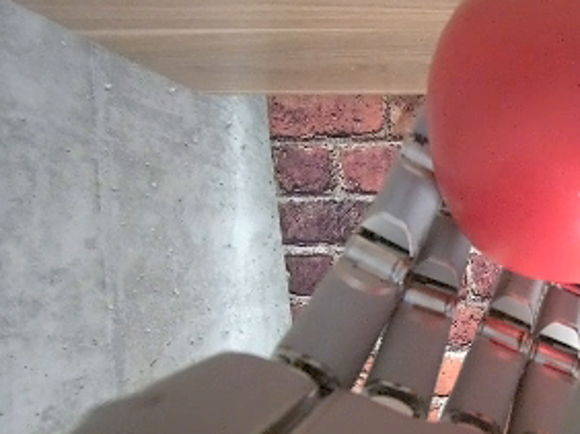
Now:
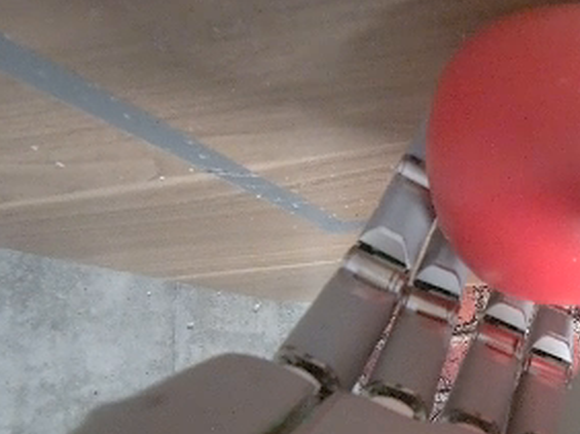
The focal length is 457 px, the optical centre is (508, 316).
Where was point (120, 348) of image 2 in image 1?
[41, 87]
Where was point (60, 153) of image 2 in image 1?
out of view
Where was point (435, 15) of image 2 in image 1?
out of view
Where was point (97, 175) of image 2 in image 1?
out of view
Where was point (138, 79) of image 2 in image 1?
out of view
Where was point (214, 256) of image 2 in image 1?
[126, 3]
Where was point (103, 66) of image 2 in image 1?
out of view
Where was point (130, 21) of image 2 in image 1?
out of view
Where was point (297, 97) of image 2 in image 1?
out of view
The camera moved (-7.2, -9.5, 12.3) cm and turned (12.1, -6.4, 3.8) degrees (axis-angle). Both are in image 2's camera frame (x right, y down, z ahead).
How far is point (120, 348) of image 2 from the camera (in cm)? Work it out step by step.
Same point in image 1: (41, 87)
Lens distortion: small, but non-square pixels can throw off triangulation
Depth by eye: about 37.7 cm
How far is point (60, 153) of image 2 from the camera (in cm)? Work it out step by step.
Same point in image 1: out of view, so can't triangulate
Depth by eye: about 18.9 cm
